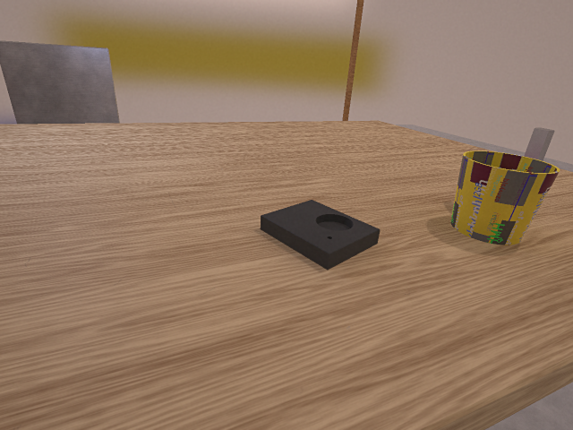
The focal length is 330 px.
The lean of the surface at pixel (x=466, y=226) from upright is 5°.
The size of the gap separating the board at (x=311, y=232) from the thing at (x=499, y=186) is 0.097 m.
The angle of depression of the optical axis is 25°.
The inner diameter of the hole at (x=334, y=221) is 0.035 m.
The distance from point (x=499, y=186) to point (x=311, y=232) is 0.173 m.
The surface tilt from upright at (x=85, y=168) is 90°.
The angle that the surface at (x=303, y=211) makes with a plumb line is 90°.
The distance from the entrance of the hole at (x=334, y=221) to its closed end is 0.008 m.
